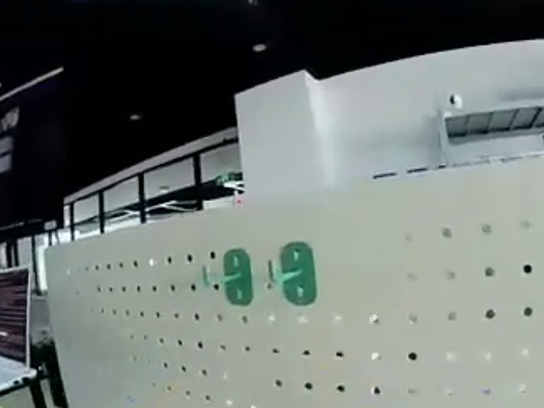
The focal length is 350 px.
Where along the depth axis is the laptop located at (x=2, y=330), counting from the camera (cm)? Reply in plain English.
It's roughly 63.2 centimetres from the lens.
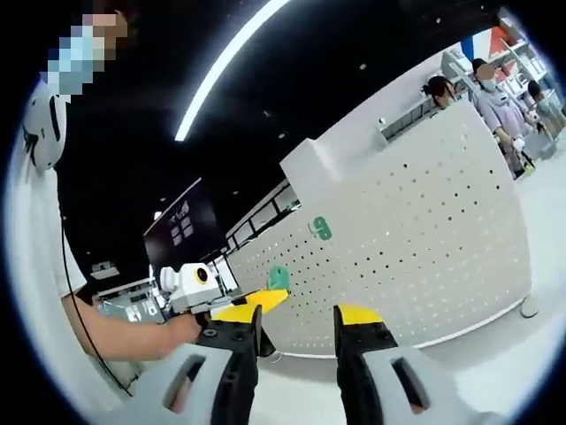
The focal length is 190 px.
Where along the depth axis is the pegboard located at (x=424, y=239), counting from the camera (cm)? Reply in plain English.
It's roughly 23.6 centimetres from the lens.
